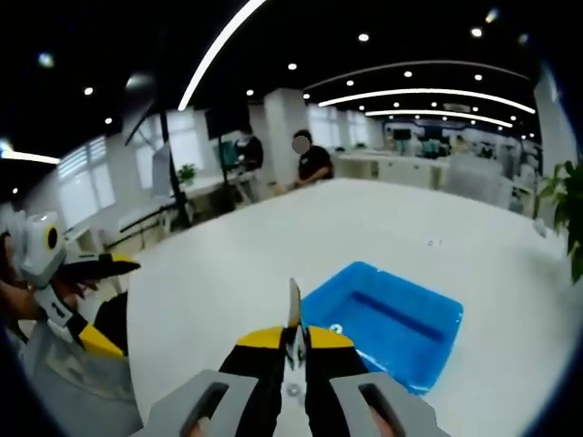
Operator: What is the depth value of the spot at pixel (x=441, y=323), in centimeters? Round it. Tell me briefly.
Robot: The z-distance from the camera to the spot at pixel (x=441, y=323) is 17 centimeters.
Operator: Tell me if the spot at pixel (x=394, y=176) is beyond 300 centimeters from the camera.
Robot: No
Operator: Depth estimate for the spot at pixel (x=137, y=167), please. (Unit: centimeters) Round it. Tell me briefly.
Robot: The depth of the spot at pixel (x=137, y=167) is 294 centimeters.
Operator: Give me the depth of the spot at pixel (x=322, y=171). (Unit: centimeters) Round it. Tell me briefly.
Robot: In this image, the depth of the spot at pixel (x=322, y=171) is roughly 198 centimeters.
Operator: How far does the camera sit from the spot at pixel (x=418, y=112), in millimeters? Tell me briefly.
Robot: The z-distance from the camera to the spot at pixel (x=418, y=112) is 3504 millimeters.
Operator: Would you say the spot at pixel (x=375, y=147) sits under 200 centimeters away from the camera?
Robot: No
